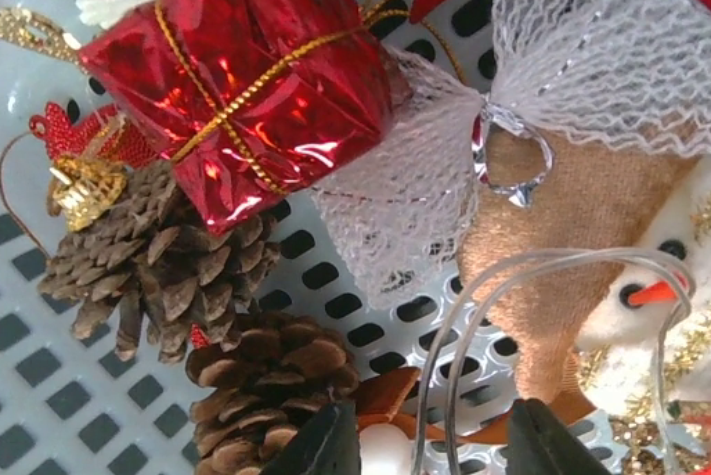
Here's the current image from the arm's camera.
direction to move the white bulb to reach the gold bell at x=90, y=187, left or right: left
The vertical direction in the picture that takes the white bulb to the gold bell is up.
